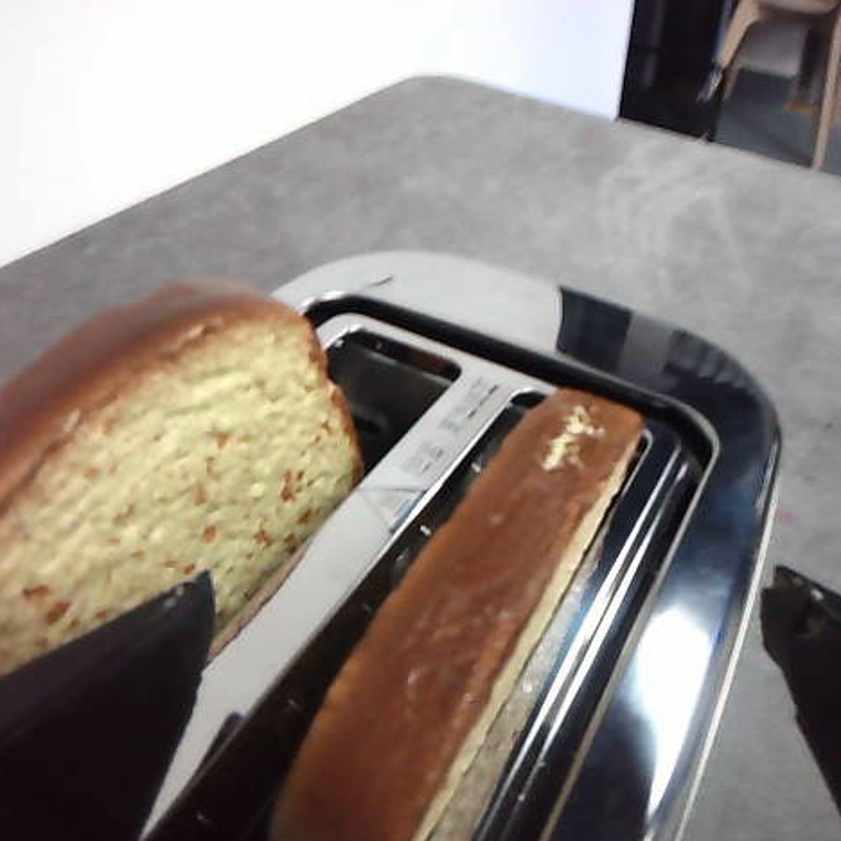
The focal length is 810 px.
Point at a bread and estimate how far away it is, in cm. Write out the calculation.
Location: (414, 701)
Edges: (386, 600), (519, 672)
Apparent span = sqrt((519 - 386)**2 + (672 - 600)**2) = 151 px
True span ~ 2.1 cm
Distance = focal length * true span / apparent span = 810 * 2.1 / 151 = 11.3 cm
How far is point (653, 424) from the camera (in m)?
0.207
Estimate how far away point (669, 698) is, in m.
0.151
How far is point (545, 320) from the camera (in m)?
0.242
